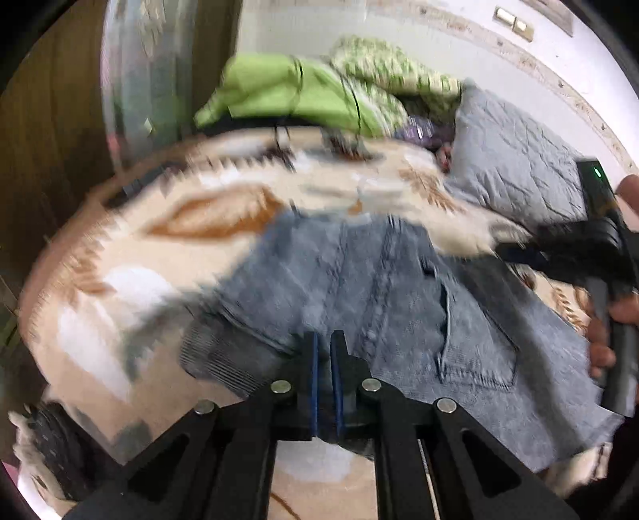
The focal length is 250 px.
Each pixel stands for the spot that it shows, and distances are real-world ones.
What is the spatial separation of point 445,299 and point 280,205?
0.199 metres

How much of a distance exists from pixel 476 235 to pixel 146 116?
3.076 feet

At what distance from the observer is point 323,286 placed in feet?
0.553

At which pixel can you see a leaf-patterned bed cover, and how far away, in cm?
(132, 288), 16.6 cm

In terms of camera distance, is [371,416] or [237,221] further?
[237,221]

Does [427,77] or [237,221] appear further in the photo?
[427,77]

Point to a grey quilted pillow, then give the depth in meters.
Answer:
(515, 160), 0.380 meters

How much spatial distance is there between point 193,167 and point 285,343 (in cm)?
30.6

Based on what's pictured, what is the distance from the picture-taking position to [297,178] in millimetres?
346

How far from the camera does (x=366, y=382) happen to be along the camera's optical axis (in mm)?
78

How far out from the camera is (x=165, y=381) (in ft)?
0.432

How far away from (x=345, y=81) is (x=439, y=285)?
463 millimetres

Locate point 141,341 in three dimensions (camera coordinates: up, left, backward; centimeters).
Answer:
(-4.9, 13.2, -14.3)

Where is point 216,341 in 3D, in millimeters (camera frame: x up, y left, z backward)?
(-38, 59, -130)

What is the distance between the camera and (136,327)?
14.8 centimetres

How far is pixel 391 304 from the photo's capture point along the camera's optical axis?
0.160m

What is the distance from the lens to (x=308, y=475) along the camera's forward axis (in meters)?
0.113

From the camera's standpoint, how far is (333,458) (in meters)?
0.121

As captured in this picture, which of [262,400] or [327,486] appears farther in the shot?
[327,486]
